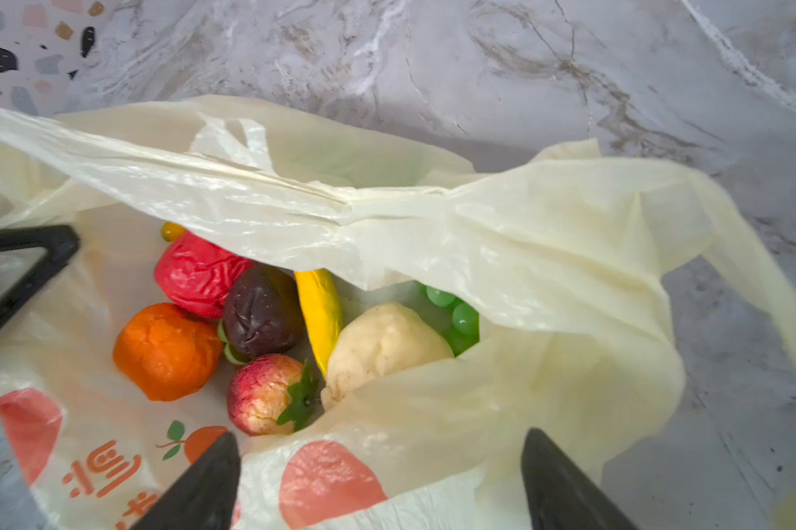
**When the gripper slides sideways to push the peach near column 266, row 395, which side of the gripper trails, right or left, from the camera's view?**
right

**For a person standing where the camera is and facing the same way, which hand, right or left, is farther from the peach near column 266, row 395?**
right

